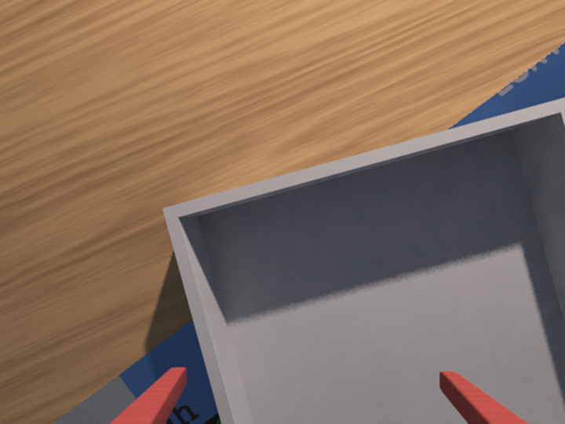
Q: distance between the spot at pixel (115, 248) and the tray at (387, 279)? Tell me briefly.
About 0.209 m, straight-line.
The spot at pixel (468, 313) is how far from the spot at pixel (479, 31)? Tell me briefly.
approx 0.213 m
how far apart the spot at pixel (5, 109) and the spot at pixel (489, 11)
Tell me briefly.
0.379 m or so.
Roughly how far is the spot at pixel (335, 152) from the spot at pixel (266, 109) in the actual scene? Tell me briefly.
About 0.062 m apart.
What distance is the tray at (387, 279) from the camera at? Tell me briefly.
Approximately 0.244 m.
